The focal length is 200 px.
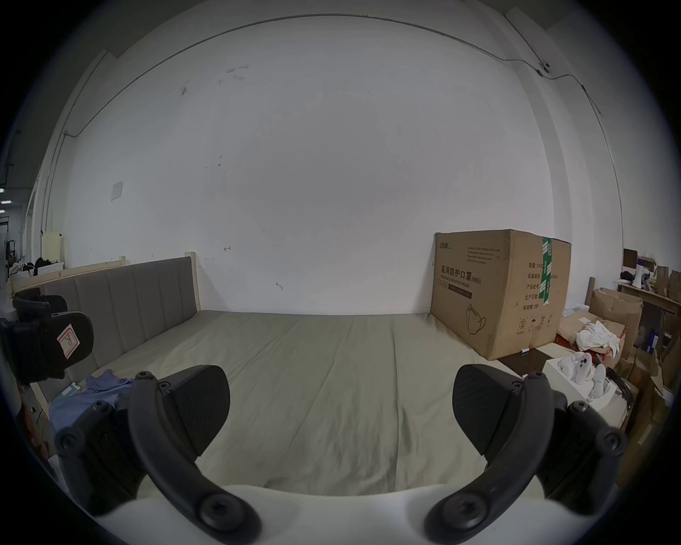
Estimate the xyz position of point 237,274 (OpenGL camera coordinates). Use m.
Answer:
(-0.622, -0.010, -1.124)

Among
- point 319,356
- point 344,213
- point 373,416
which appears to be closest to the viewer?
point 373,416

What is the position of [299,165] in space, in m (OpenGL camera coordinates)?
(-0.234, 0.615, -1.038)

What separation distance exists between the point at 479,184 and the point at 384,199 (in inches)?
27.22

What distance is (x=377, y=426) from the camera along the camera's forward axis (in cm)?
37.7

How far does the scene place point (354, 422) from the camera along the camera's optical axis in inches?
15.51

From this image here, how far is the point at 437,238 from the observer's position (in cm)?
110.5

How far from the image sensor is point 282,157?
1.03 m

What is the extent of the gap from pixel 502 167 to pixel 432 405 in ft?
5.13

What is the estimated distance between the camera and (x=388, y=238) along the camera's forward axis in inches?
43.78

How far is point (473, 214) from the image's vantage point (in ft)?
3.54

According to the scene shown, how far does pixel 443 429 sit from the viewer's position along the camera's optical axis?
0.34 metres

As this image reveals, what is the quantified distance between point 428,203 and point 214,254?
134.6 centimetres

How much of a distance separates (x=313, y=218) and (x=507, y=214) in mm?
1338

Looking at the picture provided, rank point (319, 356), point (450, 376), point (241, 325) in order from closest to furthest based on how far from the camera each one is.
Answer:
1. point (450, 376)
2. point (319, 356)
3. point (241, 325)

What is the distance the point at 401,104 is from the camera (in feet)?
3.17

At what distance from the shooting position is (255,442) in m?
0.31

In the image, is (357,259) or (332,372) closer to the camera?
(332,372)

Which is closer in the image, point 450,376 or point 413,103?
point 450,376

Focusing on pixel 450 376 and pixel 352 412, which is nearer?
pixel 352 412

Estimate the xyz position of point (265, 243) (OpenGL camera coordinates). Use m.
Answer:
(-0.433, 0.167, -1.103)

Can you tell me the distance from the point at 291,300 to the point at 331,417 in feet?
2.67

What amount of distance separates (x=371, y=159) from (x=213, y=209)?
1.01 metres
